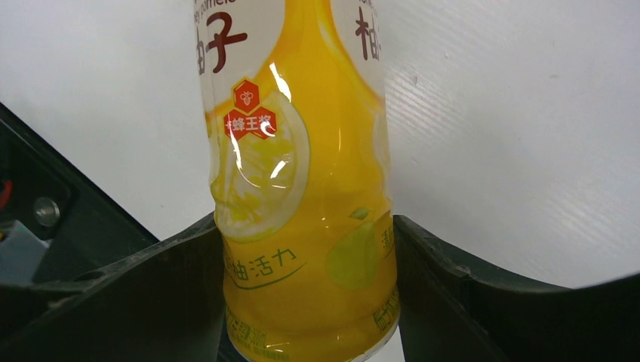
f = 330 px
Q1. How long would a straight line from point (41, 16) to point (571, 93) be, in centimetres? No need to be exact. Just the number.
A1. 46

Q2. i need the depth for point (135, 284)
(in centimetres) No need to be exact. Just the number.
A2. 7

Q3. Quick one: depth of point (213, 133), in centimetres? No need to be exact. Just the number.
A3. 9

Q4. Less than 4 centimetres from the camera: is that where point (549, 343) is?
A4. no

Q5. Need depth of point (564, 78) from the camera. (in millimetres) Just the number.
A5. 221

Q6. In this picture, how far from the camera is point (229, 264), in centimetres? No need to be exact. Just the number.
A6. 10

